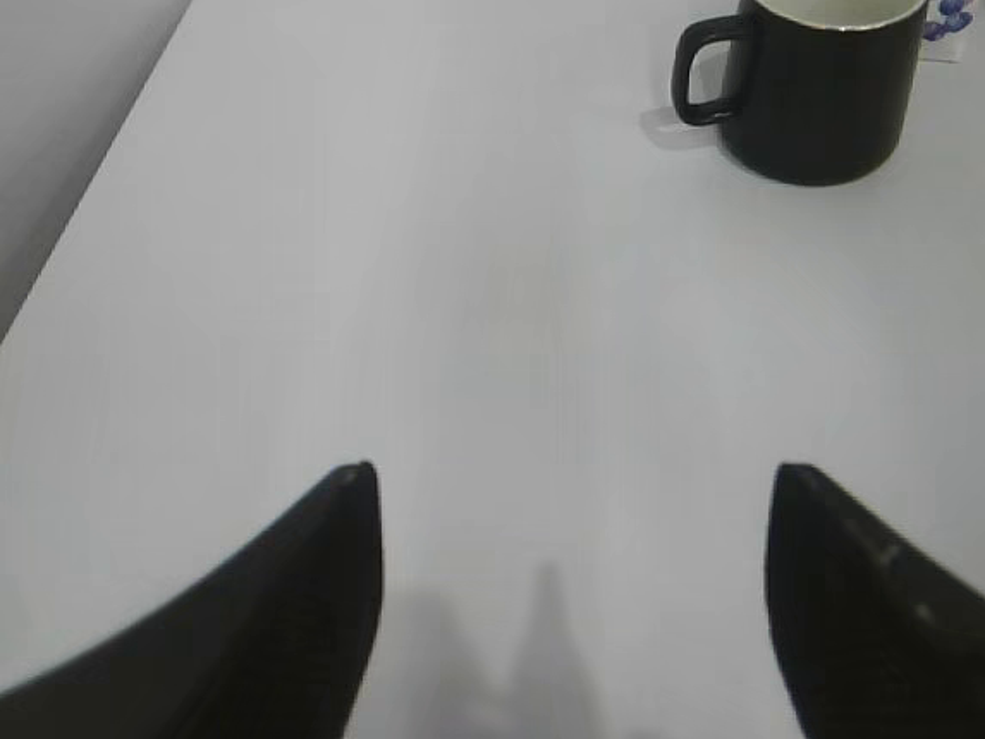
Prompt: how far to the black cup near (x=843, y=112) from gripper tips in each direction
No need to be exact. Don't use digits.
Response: Thirteen centimetres right; two centimetres up; twenty-nine centimetres forward.

